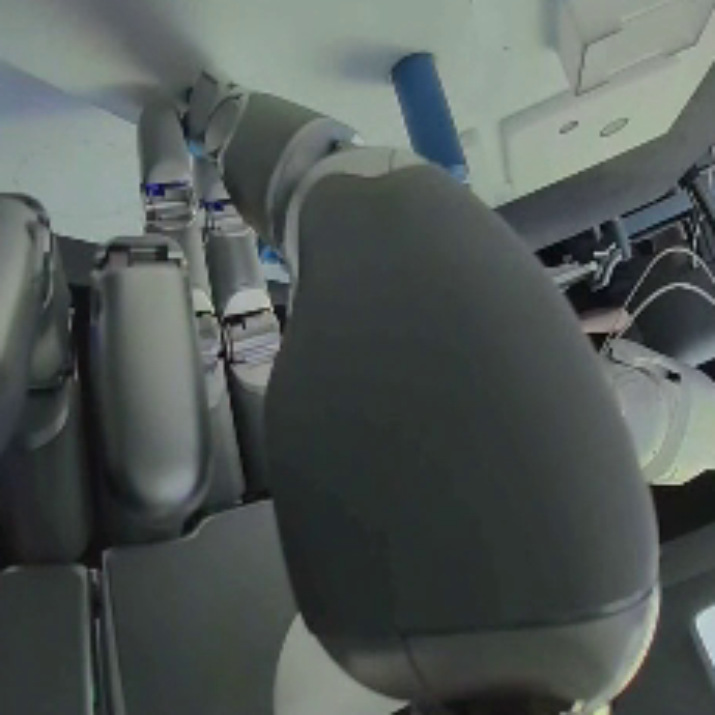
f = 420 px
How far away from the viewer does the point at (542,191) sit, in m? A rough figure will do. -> 0.37 m
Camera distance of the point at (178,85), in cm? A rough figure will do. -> 12 cm
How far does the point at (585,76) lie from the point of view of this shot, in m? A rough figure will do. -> 0.15 m
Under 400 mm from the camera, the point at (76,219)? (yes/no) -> yes
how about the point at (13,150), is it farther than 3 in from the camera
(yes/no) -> yes
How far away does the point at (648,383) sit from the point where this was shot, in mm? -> 351 mm
